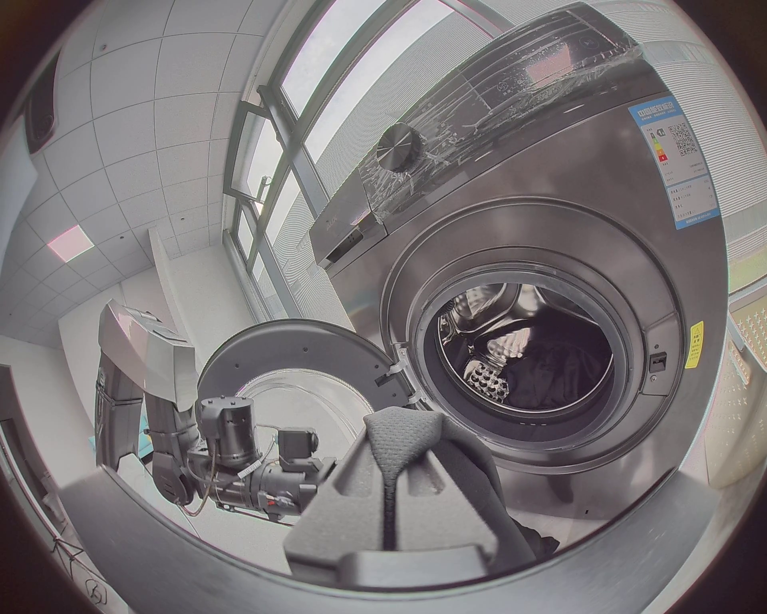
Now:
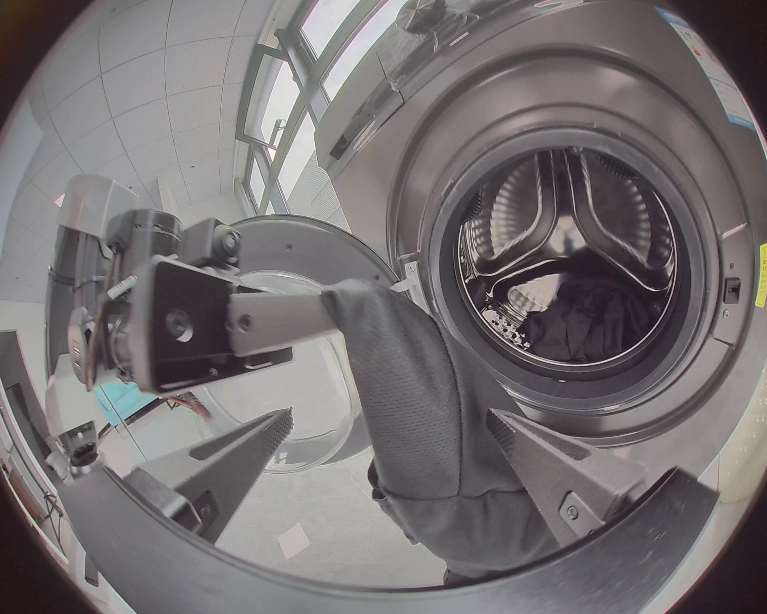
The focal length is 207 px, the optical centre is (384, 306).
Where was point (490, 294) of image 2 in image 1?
[472, 347]
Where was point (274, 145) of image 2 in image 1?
[261, 200]
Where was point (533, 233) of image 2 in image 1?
[503, 295]
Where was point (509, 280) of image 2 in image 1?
[487, 335]
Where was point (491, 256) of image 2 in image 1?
[470, 315]
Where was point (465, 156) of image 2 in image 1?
[438, 281]
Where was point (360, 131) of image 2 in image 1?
[352, 247]
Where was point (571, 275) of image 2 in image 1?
[537, 331]
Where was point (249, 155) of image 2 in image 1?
[236, 207]
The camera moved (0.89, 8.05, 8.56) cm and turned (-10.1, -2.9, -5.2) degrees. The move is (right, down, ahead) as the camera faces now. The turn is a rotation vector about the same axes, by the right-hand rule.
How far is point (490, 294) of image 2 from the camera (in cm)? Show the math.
Match in image 1: (472, 347)
Lens distortion: too large to triangulate
Depth by eye ≈ 53.3 cm
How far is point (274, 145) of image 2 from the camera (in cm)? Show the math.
Match in image 1: (261, 200)
Lens distortion: too large to triangulate
Depth by eye ≈ 177.3 cm
